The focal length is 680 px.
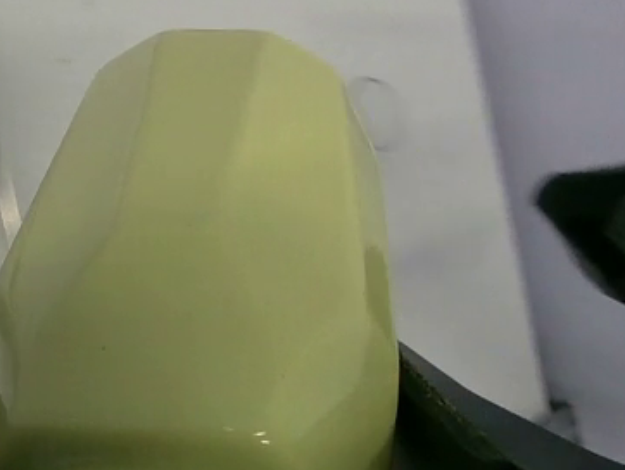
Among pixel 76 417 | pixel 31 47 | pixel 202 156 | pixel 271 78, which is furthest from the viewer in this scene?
pixel 31 47

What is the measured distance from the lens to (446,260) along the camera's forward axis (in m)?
0.79

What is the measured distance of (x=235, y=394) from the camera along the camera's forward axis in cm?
8.6

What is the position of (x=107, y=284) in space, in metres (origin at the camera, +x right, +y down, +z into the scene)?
(-0.029, 0.007, 0.092)

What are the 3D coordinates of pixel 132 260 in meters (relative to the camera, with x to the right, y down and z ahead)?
(-0.026, 0.004, 0.095)

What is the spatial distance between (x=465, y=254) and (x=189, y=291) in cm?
75.0

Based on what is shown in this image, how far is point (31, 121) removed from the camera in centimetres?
44.2

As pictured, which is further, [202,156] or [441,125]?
[441,125]

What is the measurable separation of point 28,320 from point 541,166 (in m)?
0.85

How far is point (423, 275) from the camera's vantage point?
29.53 inches

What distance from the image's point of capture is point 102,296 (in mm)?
91

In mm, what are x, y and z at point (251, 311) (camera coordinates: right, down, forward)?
(-9, 11, 94)

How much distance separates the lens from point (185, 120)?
0.400 ft

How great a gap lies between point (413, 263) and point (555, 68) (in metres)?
0.30

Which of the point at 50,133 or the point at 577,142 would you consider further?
the point at 577,142

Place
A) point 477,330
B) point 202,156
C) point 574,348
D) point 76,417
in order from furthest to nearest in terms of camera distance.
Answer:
point 574,348, point 477,330, point 202,156, point 76,417

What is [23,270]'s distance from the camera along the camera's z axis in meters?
0.10

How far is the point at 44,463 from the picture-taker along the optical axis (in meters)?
0.08

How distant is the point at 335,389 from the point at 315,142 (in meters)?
0.05

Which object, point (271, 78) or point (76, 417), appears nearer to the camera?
point (76, 417)

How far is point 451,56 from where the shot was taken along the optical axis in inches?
33.97

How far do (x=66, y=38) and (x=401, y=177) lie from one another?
15.50 inches

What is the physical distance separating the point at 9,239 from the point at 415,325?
0.44 metres
